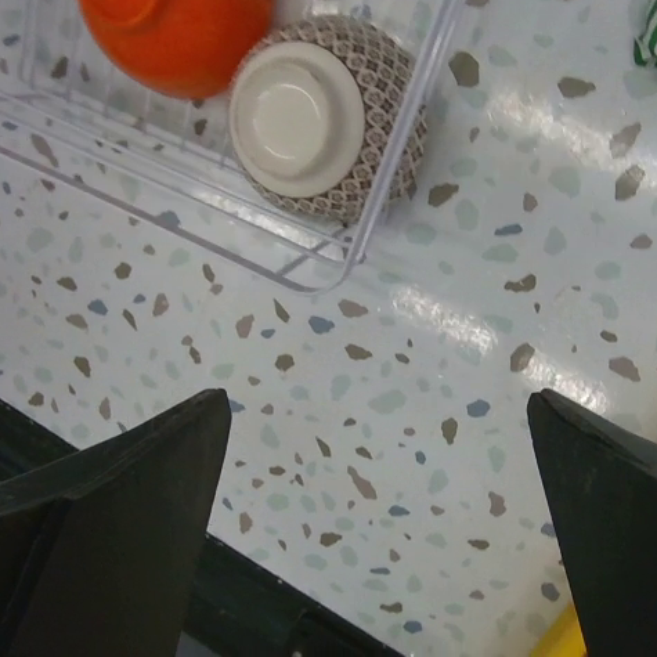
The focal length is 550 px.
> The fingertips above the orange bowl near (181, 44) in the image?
No.
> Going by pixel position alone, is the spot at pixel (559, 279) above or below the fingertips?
Above.
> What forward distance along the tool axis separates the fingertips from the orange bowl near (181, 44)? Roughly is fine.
22 centimeters.
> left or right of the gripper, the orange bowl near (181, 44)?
Left.
